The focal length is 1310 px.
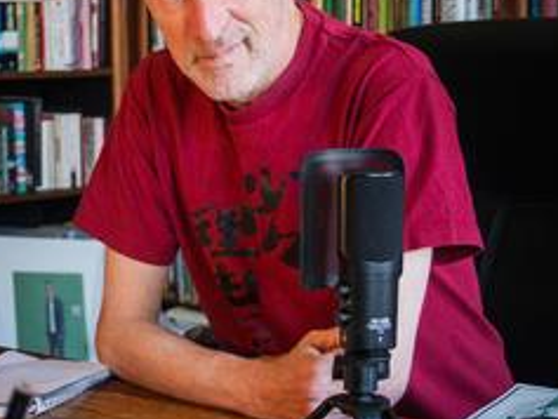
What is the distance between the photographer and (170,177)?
180 centimetres

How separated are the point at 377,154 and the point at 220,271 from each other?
0.64m

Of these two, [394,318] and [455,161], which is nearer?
[394,318]

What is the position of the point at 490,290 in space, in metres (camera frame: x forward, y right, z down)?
(1.89, 0.29, 0.11)

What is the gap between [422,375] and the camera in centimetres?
165

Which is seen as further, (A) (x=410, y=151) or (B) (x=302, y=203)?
(A) (x=410, y=151)

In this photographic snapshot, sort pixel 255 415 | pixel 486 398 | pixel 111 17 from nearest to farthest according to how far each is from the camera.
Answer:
pixel 255 415, pixel 486 398, pixel 111 17

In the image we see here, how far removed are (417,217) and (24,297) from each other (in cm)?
191

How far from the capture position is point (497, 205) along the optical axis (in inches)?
75.1

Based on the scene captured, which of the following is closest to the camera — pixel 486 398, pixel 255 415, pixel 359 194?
pixel 359 194

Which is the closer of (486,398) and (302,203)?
(302,203)

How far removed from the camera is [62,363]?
157 centimetres

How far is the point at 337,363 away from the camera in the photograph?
1161mm

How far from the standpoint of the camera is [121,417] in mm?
1360

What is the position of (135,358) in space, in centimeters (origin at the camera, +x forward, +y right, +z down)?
(153, -17, 18)

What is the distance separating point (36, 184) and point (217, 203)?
6.98 ft

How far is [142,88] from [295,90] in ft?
0.91

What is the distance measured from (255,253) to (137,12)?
2381 millimetres

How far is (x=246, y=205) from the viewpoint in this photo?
67.4 inches

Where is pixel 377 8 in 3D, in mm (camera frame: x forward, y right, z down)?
(3497, 257, -529)

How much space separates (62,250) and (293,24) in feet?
5.14

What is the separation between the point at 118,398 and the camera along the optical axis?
144cm

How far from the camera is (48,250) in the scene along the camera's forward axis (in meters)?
3.17
